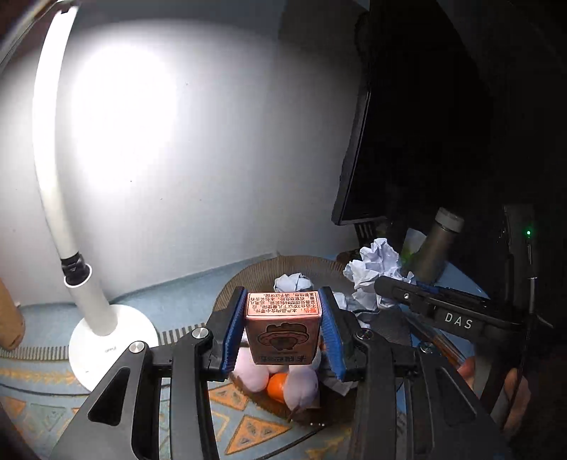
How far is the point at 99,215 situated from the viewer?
0.222m

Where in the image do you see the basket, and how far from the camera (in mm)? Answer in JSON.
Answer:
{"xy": [247, 280], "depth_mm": 332}

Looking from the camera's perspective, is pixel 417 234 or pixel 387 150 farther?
pixel 417 234

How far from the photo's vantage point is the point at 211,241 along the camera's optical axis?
34.5 cm

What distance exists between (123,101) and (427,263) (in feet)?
2.024

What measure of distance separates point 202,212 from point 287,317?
0.829 feet

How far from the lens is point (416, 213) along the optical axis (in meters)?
0.412

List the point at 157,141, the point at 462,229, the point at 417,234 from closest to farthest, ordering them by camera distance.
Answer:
the point at 157,141, the point at 462,229, the point at 417,234

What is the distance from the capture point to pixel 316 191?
409 millimetres

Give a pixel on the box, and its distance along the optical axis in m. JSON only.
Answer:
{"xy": [282, 327], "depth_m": 0.108}

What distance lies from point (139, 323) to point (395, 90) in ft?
1.650

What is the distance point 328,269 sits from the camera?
0.376m

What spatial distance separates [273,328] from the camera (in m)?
0.108

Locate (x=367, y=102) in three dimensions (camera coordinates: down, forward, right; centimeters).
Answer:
(-17.0, 22.4, 11.0)

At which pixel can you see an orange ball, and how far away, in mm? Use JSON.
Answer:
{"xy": [278, 386], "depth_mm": 190}

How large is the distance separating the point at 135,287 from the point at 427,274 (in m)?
0.600

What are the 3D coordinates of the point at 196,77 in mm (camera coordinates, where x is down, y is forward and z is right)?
(-202, 206, -107)

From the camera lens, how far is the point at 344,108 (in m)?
0.340

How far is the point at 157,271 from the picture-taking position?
31.5cm

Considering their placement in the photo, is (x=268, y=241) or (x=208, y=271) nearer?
(x=208, y=271)
